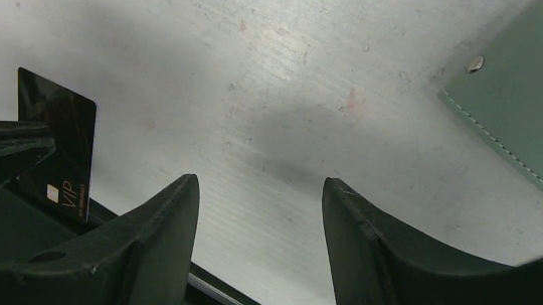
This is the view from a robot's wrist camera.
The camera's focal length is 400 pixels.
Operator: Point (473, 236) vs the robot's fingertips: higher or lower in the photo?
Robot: Lower.
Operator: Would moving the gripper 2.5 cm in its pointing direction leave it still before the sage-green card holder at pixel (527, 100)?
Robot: No.
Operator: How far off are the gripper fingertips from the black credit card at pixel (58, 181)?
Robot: 15.2 cm.
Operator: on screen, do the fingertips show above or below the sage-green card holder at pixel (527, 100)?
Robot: Below.
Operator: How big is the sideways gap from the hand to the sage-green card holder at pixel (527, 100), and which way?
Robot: Right by 9.1 cm.
